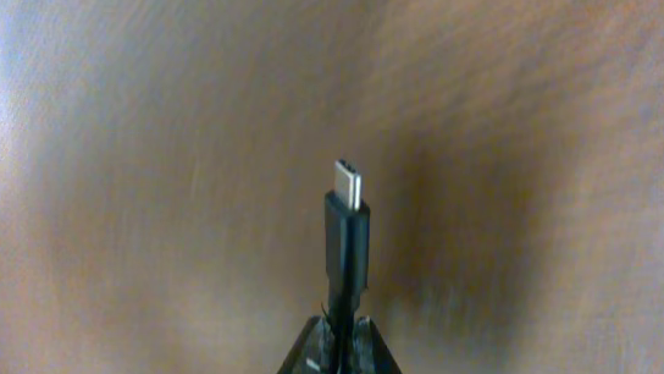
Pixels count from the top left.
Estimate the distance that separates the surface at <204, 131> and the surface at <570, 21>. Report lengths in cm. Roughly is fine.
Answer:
Around 9 cm.
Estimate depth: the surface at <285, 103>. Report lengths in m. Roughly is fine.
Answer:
Approximately 0.10 m.
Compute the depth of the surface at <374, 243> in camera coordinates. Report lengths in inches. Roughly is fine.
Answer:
Maybe 4 in.
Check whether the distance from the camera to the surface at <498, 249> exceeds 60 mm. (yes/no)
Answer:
yes
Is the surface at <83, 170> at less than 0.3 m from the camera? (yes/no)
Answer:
yes
